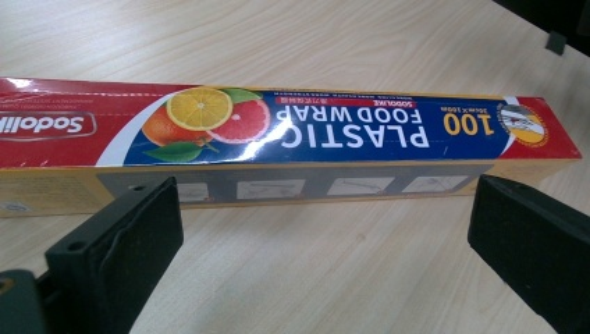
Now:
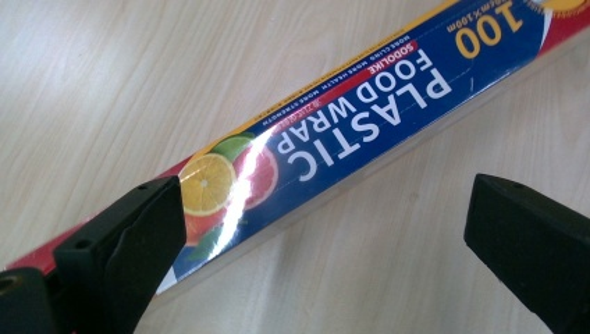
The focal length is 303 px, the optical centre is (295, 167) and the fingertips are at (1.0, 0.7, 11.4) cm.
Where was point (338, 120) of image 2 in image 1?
[334, 120]
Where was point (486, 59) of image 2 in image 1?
[461, 140]
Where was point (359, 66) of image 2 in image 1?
[367, 96]
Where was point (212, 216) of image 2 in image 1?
[191, 132]
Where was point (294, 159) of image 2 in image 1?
[285, 127]
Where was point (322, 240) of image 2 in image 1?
[264, 233]
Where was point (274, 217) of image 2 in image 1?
[246, 161]
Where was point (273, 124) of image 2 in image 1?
[282, 96]
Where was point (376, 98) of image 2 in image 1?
[370, 121]
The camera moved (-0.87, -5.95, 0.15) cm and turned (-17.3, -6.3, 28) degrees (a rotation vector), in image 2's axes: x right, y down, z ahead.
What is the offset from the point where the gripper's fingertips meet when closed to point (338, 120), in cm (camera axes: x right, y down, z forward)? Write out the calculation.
In image 1: (334, 120)
Lens distortion: small
Without the rotation = (334, 120) rotated by (17.3, 6.3, -28) degrees = (319, -3)
Parallax in y = -3 - 120 = -123 px
Pixels from centre = -3 - 167 = -170 px
Depth = (focal length × move down - pixels from centre × move ahead) / parallax = (303 × (-5.95) - (-170) × 0.15) / (-123) = (-1802.85 - (-25.5)) / (-123) = -1777.35 / (-123) = 14.4 cm
Right of the camera = (x - centre x) × depth / focal length = (338 - 295) × 14.4 / 303 = 2.0 cm
Down from the camera = (y - centre y) × depth / focal length = (120 - 167) × 14.4 / 303 = -2.2 cm
From the fingertips = (right, down, depth) - fingertips = (2.0, -2.2, 14.4) - (1.0, 0.7, 11.4) = (1.0, -2.9, 3.0) cm
Between the fingers? no
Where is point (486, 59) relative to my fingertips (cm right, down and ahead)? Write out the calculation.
In image 1: (461, 140)
Lens distortion: small
Without the rotation = (461, 140) rotated by (17.3, 6.3, -28) degrees = (467, -63)
Parallax in y = -63 - 59 = -122 px
Pixels from centre = -63 - 167 = -230 px
Depth = (focal length × move down - pixels from centre × move ahead) / parallax = (303 × (-5.95) - (-230) × 0.15) / (-122) = (-1802.85 - (-34.5)) / (-122) = -1768.35 / (-122) = 14.5 cm
Right of the camera = (x - centre x) × depth / focal length = (486 - 295) × 14.5 / 303 = 9.1 cm
Down from the camera = (y - centre y) × depth / focal length = (59 - 167) × 14.5 / 303 = -5.2 cm
From the fingertips = (right, down, depth) - fingertips = (9.1, -5.2, 14.5) - (1.0, 0.7, 11.4) = (8.1, -5.9, 3.1) cm
Between the fingers? no
